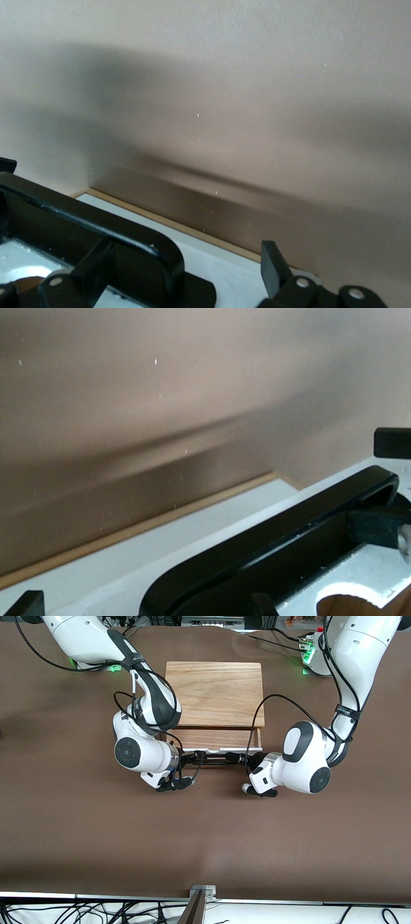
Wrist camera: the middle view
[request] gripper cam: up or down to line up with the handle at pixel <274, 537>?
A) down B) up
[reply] B)
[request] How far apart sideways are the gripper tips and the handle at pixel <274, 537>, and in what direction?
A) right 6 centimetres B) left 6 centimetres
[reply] A)
